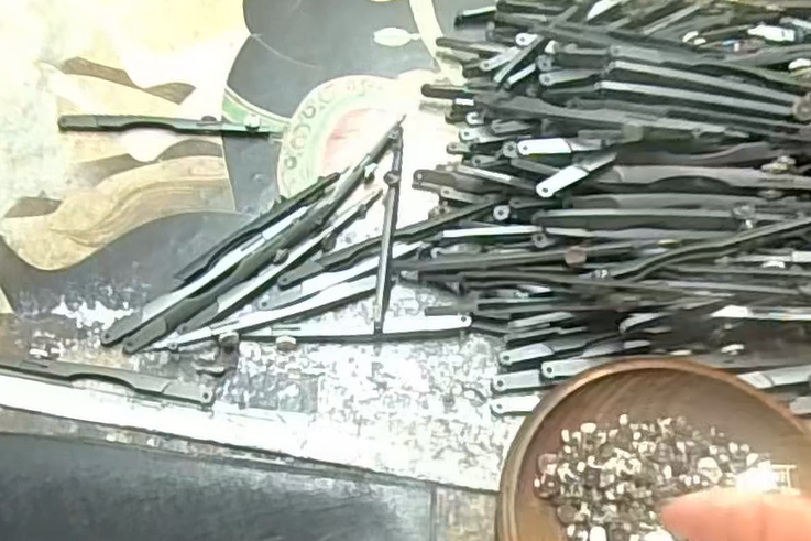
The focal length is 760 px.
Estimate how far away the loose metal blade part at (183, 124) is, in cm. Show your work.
Edge pixels: (57, 121), (281, 128)
True size ≈ 10.8 cm
Apparent size = √((281 - 57)² + (128 - 121)²) = 224 px
Distance = focal length · true size / apparent size = 760 · 10.8 / 224 = 36.6 cm
